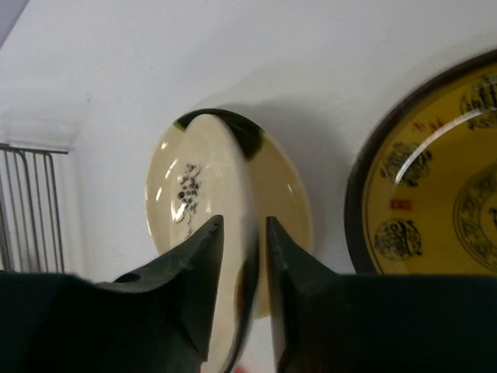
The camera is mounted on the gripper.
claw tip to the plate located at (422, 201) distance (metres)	0.089
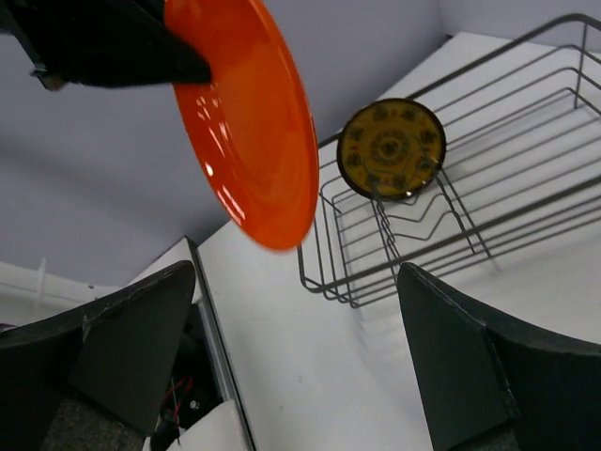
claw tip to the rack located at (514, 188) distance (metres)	0.411
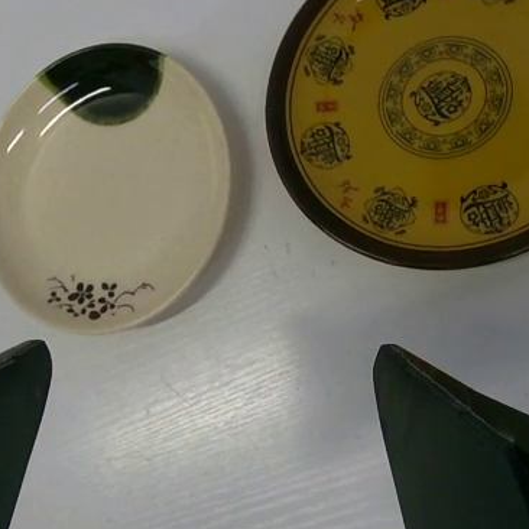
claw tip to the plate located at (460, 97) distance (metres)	0.172
